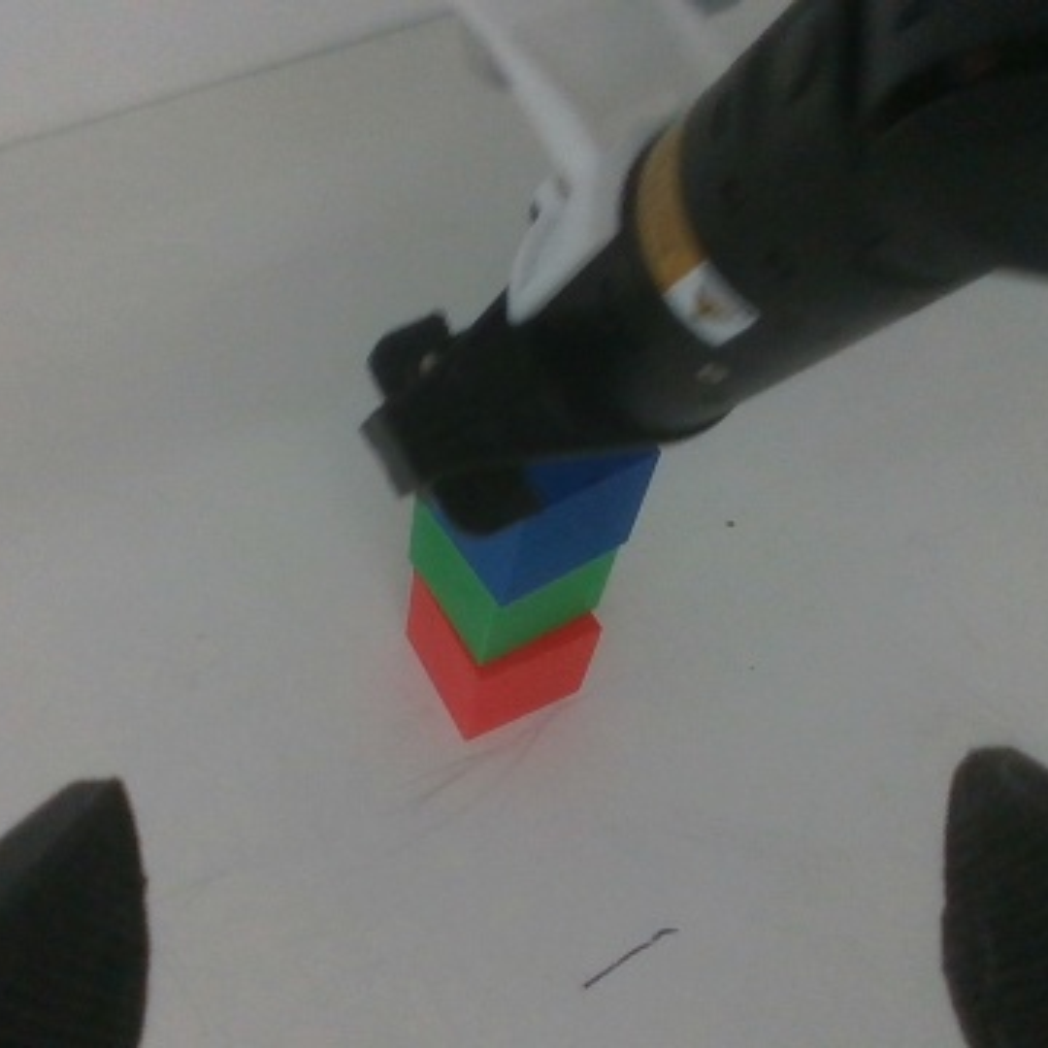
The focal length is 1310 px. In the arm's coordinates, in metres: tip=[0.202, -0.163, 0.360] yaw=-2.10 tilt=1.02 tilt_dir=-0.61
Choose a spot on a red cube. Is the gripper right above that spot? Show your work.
Red cube: at (510, 688)
Going straight down, the gripper lands: below the picture
Gap right in the picture ~ 0.030 m
Gap up in the picture ~ 0.190 m
Picture right, in the arm's axes = (cos(yaw), sin(yaw)) = (cos(-2.10), sin(-2.10)) = (-0.505, -0.863)
Picture up, in the arm's axes = (-sin(yaw), cos(yaw)) = (0.863, -0.505)
Move = gap right * picture right + gap up * picture up = 0.030 * (-0.505, -0.863) + 0.190 * (0.863, -0.505) = (0.149, -0.122) m
New position = tip + move = (0.202, -0.163) + (0.149, -0.122) = (0.351, -0.285) m
Distance to move = sqrt(0.149**2 + (-0.122)**2) = 0.193 m
Lined up (within 0.02 m)? 0.193 >= 0.02, so no
